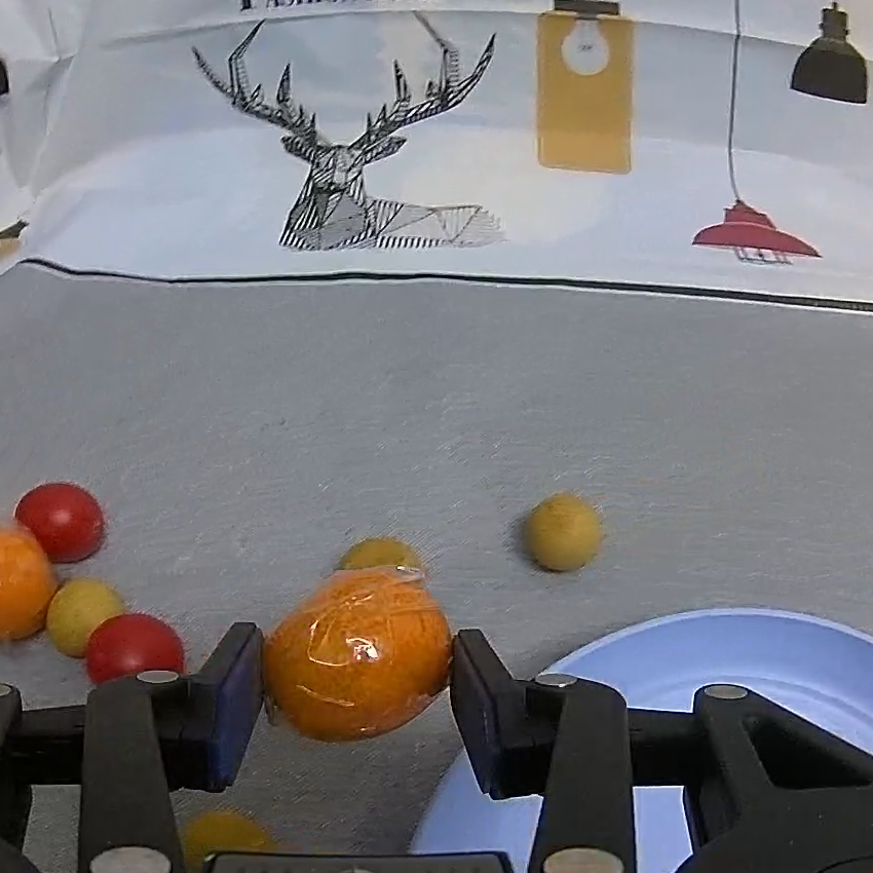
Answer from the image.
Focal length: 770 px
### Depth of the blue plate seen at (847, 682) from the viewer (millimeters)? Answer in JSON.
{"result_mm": 203}

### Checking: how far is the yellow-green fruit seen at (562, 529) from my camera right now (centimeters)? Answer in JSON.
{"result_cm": 25.8}

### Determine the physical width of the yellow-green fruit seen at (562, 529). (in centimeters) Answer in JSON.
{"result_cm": 2.7}

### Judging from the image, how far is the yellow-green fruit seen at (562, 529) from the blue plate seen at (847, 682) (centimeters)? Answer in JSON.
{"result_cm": 11.3}

